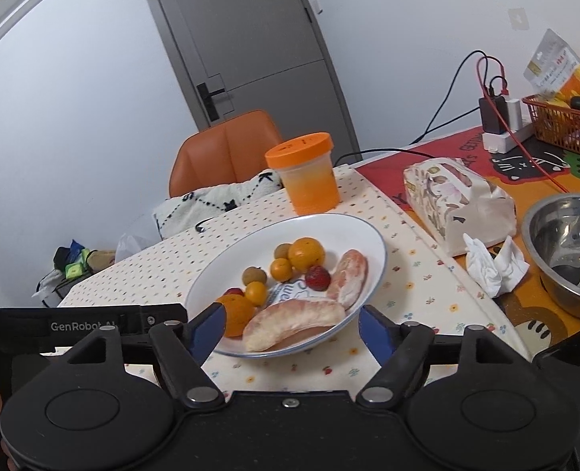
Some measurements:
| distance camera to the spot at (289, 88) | 160.3 cm |
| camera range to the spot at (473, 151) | 45.9 cm |
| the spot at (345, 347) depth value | 22.4 cm |
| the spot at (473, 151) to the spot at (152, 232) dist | 181.4 cm |
